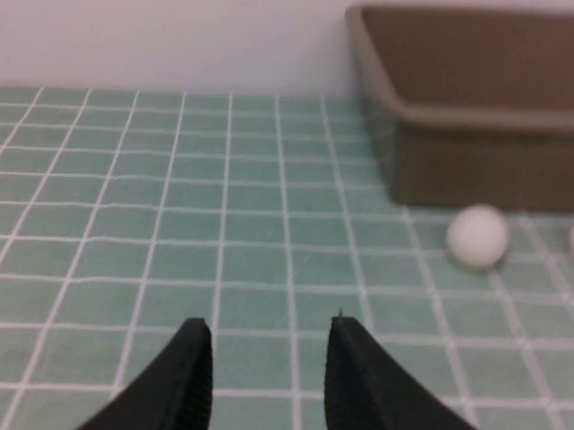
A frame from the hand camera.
Input: The point at (157, 23) or the box at pixel (503, 118): which one is farther away from the camera?
Output: Of the point at (157, 23) and the box at pixel (503, 118), the one with the larger depth is the point at (157, 23).
Input: How much distance separates the camera from the point at (130, 197) in cm? A rough figure will do.
Output: Relative to the camera, the point at (130, 197) sits at a depth of 40 cm.
Input: Please report the distance between the lens and the point at (350, 122). I need it in cm. A rough figure will do.
Output: The camera's distance to the point at (350, 122) comes out to 49 cm.
